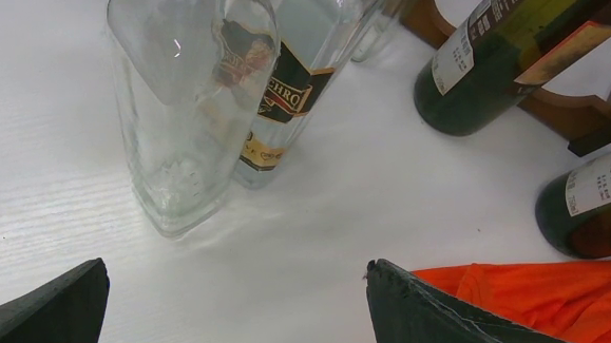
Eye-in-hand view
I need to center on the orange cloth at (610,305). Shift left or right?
I'd say right.
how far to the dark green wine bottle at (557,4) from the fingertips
My estimate: 26.0 cm.
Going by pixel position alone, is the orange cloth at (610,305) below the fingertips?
Yes.
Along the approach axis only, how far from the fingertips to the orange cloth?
7.3 cm ahead.
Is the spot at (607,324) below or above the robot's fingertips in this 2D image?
In the 2D image, the spot at (607,324) is below the robot's fingertips.
